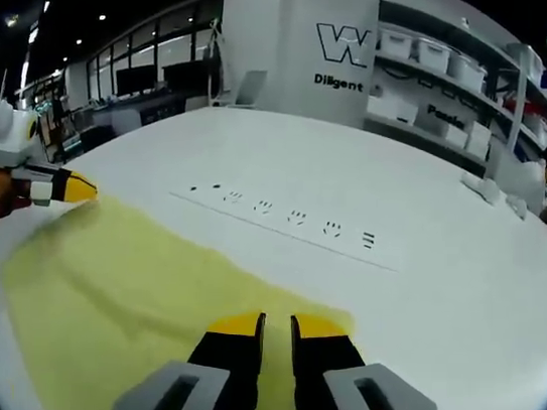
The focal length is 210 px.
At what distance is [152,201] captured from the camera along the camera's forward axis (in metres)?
0.244

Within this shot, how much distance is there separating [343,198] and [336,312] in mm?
173

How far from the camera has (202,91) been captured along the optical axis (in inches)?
84.25

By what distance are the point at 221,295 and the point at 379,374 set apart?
12.1cm

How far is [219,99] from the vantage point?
7.003 ft

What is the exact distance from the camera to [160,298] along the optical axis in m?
0.131

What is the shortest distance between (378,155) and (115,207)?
0.532 m

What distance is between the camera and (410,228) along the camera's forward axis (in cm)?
23.6

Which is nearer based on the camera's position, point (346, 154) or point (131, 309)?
point (131, 309)

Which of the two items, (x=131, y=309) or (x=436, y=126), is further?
(x=436, y=126)

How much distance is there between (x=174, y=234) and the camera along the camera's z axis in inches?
7.72

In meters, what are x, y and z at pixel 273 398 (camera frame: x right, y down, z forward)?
(0.001, 0.111, 0.085)

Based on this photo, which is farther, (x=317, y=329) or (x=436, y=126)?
(x=436, y=126)

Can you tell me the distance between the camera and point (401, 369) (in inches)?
3.85

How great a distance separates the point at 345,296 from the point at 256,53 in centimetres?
237.1

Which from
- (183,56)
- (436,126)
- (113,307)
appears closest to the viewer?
(113,307)

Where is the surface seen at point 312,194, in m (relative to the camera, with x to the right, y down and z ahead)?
(0.053, -0.014, 0.282)

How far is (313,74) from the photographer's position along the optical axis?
6.559 ft

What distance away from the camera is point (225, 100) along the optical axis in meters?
2.140

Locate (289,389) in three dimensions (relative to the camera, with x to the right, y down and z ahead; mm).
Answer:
(10, 108, 90)

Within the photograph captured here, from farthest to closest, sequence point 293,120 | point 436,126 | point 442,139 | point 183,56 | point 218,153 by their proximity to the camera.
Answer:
1. point 183,56
2. point 436,126
3. point 442,139
4. point 293,120
5. point 218,153

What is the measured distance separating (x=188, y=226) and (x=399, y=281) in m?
0.220

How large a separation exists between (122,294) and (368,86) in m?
1.832
